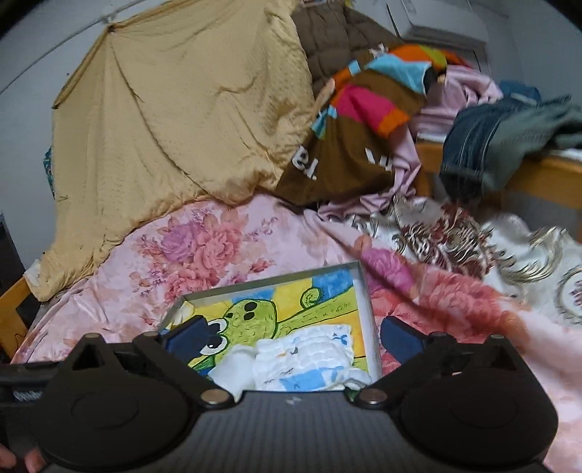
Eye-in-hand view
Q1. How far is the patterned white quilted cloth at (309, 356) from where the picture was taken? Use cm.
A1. Its depth is about 28.9 centimetres.

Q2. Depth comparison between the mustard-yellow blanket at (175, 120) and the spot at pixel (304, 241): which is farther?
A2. That's the mustard-yellow blanket at (175, 120).

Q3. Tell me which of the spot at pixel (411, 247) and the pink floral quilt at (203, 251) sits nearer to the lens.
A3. The closer one is the spot at pixel (411, 247).

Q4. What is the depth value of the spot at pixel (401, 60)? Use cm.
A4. I'd estimate 46.3 centimetres.

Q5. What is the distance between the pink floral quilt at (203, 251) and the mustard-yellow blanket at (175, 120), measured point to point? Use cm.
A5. It's about 57.1 centimetres.

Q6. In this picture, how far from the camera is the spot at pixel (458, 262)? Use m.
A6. It's about 0.289 metres away.

